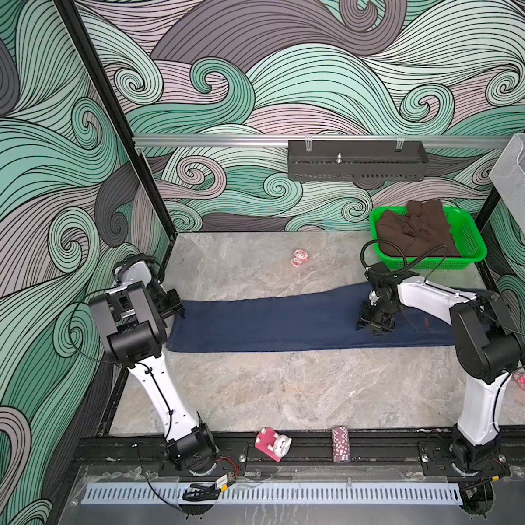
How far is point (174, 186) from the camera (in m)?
1.137
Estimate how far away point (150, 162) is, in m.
1.056
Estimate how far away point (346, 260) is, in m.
1.173
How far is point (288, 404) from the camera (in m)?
0.833
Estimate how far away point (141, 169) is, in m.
1.041
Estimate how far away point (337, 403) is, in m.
0.839
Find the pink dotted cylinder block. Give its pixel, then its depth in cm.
(341, 447), 73.3 cm
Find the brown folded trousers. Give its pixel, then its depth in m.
(419, 232), 1.157 m
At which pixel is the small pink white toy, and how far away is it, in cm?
(299, 256), 113.4 cm
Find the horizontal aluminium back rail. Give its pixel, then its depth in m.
(334, 141), 0.947 m
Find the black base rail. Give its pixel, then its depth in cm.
(310, 453), 77.1 cm
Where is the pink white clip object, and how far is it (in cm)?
(277, 446), 69.7 cm
